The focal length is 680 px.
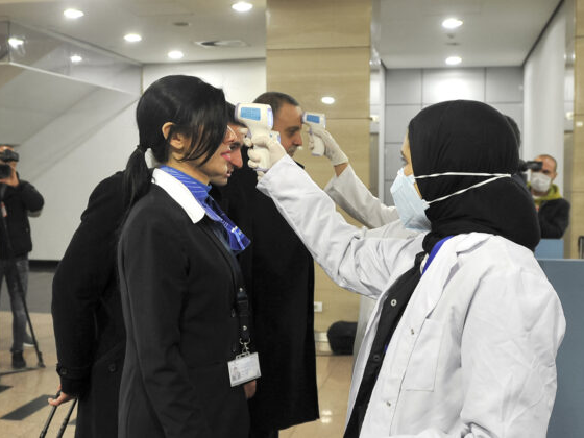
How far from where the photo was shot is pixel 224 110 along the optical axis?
62.2 inches

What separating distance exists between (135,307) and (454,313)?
25.7 inches

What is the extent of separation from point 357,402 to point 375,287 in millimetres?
335

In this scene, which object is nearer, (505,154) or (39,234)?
(505,154)

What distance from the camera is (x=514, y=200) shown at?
3.90 feet

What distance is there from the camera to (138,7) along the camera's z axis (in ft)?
22.4

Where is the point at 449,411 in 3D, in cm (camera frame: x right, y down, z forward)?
(26, 31, 111)

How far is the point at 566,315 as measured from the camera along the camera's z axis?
2.68 metres

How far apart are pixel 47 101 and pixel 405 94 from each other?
5435 millimetres

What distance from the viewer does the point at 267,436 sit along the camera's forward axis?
1.95 metres

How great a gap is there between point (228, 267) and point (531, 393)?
720mm

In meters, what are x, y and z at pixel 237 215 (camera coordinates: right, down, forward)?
(-0.16, -0.01, 1.99)

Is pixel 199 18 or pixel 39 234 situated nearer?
pixel 199 18

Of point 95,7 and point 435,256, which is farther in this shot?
point 95,7

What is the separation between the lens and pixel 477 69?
1060cm

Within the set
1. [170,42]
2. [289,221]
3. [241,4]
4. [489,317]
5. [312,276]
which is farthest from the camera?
[170,42]

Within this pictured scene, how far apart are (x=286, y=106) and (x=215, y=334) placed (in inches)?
41.4

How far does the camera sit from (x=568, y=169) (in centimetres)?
575

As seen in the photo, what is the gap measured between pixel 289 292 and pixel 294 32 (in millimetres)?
4495

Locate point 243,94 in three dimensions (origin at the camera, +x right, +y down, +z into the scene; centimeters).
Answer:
(-70, -179, 981)

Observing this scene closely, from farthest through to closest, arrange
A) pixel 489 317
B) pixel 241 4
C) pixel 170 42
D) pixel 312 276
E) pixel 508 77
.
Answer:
pixel 508 77, pixel 170 42, pixel 241 4, pixel 312 276, pixel 489 317

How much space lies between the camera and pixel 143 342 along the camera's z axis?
1369 millimetres

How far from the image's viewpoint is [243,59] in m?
9.86
